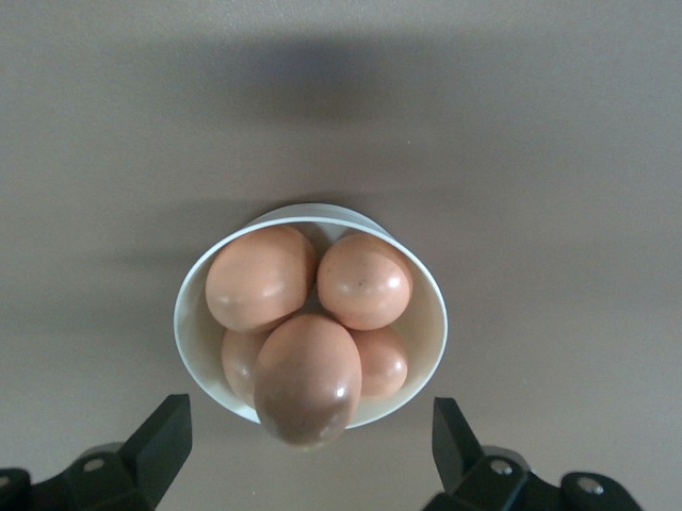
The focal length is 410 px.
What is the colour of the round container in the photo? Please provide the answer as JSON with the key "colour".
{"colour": "white"}
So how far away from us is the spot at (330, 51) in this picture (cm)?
16.5 centimetres.
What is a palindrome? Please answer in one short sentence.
A palindrome is a word or phrase that reads the same forwards and backwards.
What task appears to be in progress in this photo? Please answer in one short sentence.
The gripper appears to be picking up or placing eggs at a bowl.
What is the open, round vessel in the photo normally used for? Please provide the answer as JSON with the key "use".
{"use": "holding or serving food"}
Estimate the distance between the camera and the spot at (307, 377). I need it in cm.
Approximately 15.3 centimetres.
